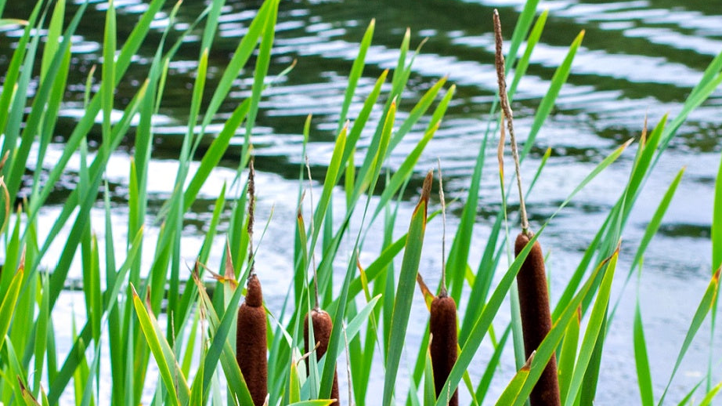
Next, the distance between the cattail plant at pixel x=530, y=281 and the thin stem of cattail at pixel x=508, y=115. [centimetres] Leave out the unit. 22.0
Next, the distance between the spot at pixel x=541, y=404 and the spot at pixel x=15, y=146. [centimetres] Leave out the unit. 80.6
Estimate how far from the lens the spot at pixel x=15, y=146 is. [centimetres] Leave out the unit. 209.9
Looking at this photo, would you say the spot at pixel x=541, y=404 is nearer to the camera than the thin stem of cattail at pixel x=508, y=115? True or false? false
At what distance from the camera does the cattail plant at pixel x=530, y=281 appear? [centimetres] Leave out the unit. 155.4
